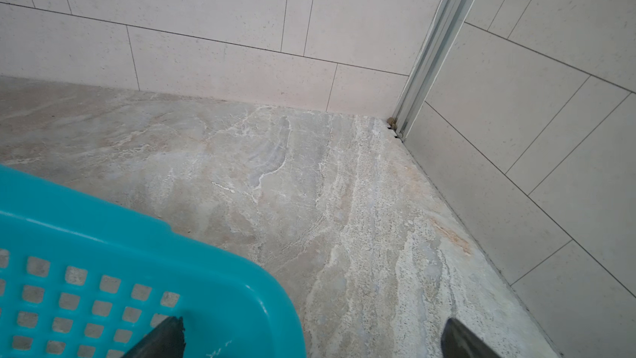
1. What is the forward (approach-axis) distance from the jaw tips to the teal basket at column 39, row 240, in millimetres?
9 mm
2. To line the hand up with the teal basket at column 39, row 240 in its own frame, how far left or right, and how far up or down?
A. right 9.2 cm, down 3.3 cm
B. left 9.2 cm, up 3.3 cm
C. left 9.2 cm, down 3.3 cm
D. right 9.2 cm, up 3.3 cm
B
